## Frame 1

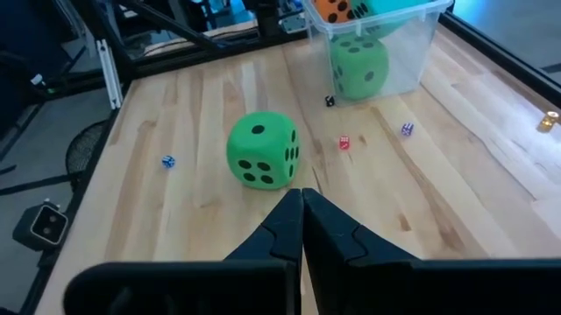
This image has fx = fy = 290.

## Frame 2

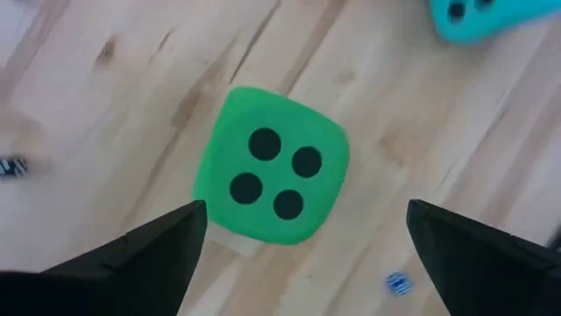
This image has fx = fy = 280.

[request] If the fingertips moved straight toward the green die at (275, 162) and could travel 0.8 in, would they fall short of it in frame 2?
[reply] Yes
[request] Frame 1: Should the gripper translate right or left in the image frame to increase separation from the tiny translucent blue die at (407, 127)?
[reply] Left
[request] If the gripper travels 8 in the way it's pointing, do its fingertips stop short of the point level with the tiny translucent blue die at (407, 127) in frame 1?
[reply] Yes
